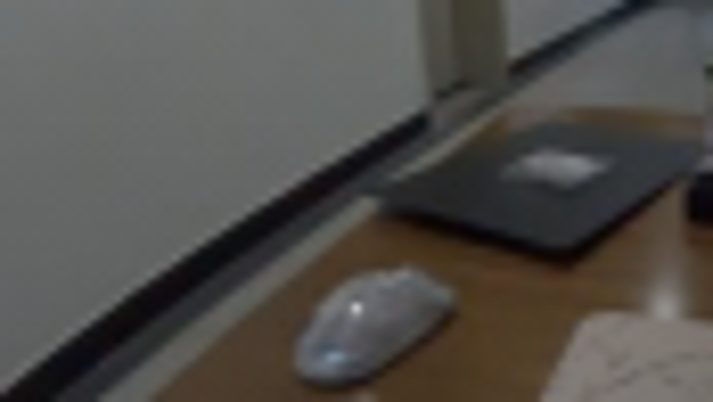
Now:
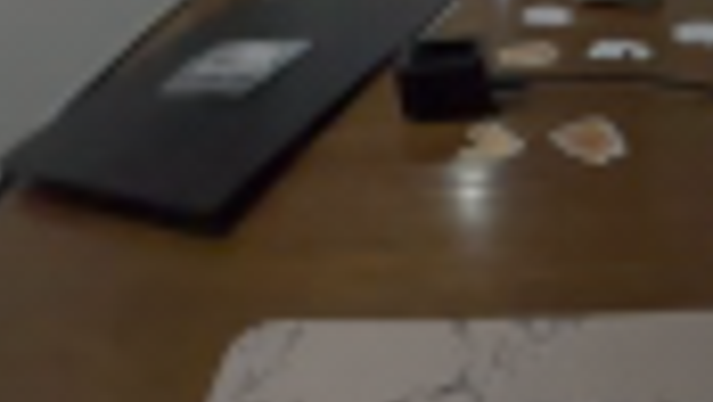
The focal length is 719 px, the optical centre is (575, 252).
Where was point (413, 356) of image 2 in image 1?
[698, 338]
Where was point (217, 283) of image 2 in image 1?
[568, 289]
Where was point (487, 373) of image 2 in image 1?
out of view
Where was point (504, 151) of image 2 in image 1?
out of view
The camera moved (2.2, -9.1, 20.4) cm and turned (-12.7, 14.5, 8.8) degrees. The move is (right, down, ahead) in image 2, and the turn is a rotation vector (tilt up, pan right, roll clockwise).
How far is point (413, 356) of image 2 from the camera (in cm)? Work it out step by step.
In image 1: (698, 338)
Lens distortion: small
With the camera's turn undone = (698, 338) rotated by (12.7, -14.5, -8.8) degrees = (514, 172)
Shift in y = 172 - 356 = -184 px
Pixels from centre = 172 - 252 = -80 px
Depth = (focal length * move down - pixels from centre * move ahead) / shift = (719 * (-9.1) - (-80) * 20.4) / (-184) = (-6542.9 - (-1632)) / (-184) = -4910.9 / (-184) = 26.7 cm
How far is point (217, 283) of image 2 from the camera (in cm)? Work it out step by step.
In image 1: (568, 289)
Lens distortion: too large to triangulate
Depth ≈ 29.8 cm
